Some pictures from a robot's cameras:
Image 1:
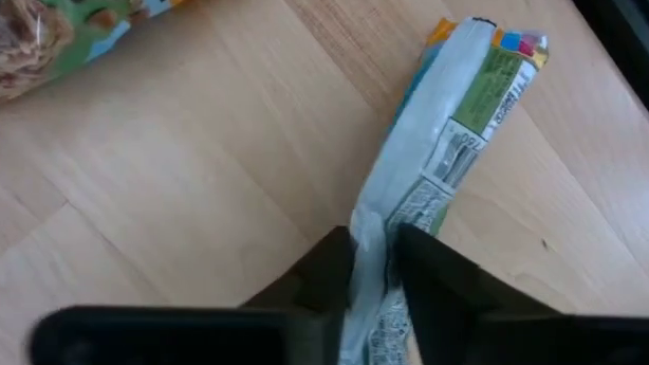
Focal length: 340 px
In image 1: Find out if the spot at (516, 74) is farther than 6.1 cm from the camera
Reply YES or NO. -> YES
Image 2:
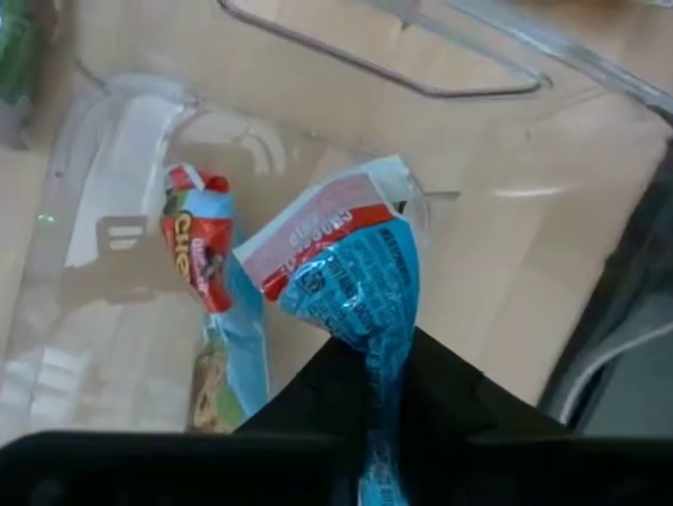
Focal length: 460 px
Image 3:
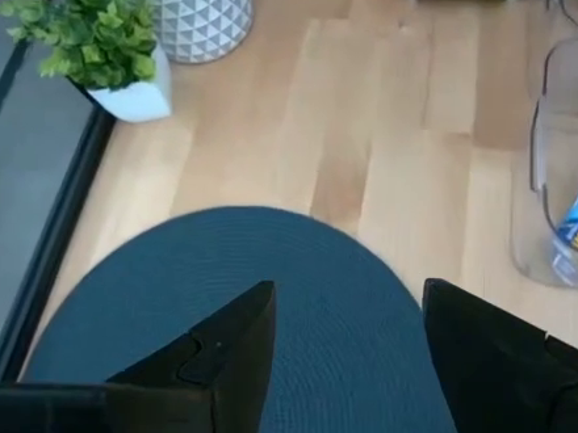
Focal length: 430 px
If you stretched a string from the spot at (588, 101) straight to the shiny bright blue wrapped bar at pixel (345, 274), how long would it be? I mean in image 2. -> roughly 19.2 cm
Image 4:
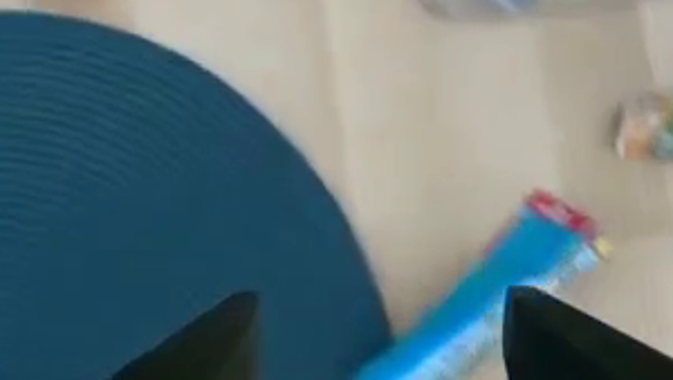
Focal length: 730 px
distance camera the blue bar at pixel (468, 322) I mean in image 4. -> roughly 28.8 cm
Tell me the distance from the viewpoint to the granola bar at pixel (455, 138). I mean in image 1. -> roughly 10.1 cm
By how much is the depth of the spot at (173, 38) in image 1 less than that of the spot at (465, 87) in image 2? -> 8.3 cm
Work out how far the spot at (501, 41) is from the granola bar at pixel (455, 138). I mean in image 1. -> roughly 3.3 cm
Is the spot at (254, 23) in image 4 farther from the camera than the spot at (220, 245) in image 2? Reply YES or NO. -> YES
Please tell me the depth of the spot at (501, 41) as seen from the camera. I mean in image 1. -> roughly 10.2 cm
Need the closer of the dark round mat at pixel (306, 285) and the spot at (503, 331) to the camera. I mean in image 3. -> the spot at (503, 331)
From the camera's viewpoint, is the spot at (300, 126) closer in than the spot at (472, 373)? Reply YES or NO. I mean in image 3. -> NO
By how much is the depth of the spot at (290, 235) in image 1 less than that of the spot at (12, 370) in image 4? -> 20.1 cm
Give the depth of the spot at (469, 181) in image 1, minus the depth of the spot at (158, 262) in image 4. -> -19.3 cm
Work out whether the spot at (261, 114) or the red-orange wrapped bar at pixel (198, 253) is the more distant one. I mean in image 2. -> the spot at (261, 114)
